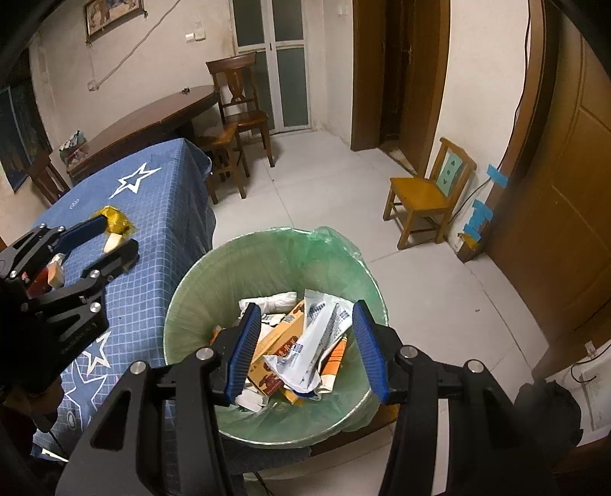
I want to know how far the orange-and-white tube at 334,357 is from the camera.
A) 0.466 m
B) 0.246 m
-> B
Tell me the distance from the viewpoint to the tan carton at 279,340.
A) 0.268 m
B) 0.144 m
C) 0.078 m
D) 0.042 m
-> A
I want to know how far the round trash bin at 267,267 is from the tan carton at 279,340.
A) 0.101 m
B) 0.154 m
-> A
distance from camera to the round trash bin at 267,267?
A) 0.207 m
B) 0.087 m
C) 0.319 m
D) 0.135 m
-> C
Is the white pouch at 321,336 or is the knotted white wad at 273,301 the farther one from the camera?
A) the knotted white wad
B) the white pouch
-> A
Please report the distance between the lens and the spot at pixel 263,104.
A) 1.950 m
B) 0.926 m
C) 0.439 m
-> A
How far is the spot at pixel 283,337 from me, looking through this camera?
A) 0.272 m
B) 0.473 m
-> A
Is the spot at pixel 428,270 further back in the scene than the spot at pixel 264,291?
A) No
B) Yes
-> B
